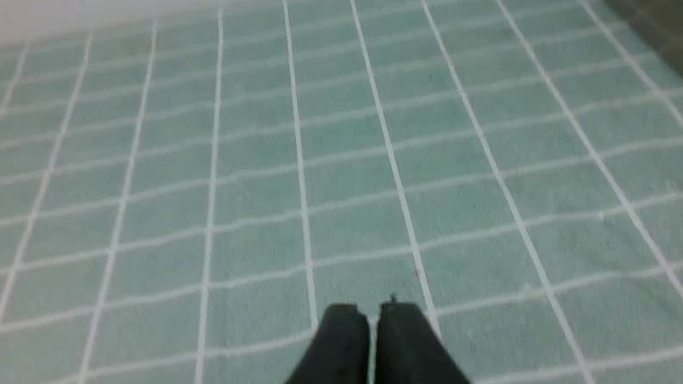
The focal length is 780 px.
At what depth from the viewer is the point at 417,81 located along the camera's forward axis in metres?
0.452

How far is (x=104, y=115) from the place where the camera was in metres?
0.474

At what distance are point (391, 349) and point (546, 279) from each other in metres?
0.233

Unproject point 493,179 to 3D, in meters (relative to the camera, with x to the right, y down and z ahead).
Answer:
(0.073, -0.006, 0.373)

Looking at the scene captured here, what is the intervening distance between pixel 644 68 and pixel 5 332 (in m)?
0.347

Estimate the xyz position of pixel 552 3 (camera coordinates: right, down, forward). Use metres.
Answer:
(0.137, -0.123, 0.501)

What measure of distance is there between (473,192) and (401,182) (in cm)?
3.7

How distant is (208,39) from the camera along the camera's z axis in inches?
20.95

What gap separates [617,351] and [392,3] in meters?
0.319

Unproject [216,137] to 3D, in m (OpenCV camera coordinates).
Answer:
(-0.070, -0.031, 0.439)

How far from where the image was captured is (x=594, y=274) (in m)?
0.317

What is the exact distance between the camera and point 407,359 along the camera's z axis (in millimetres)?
96

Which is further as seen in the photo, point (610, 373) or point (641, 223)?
point (641, 223)

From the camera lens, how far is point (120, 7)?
566 millimetres

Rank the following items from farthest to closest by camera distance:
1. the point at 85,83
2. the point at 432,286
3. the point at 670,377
the point at 85,83
the point at 432,286
the point at 670,377

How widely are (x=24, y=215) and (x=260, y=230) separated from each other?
0.129m

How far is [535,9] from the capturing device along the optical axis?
0.497m

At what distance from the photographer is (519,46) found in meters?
0.466

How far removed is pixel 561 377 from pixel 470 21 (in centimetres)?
28.0

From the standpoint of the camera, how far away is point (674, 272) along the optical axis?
313mm

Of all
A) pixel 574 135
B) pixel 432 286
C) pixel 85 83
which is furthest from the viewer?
pixel 85 83

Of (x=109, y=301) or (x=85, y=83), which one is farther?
(x=85, y=83)

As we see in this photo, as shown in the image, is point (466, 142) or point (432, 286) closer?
point (432, 286)
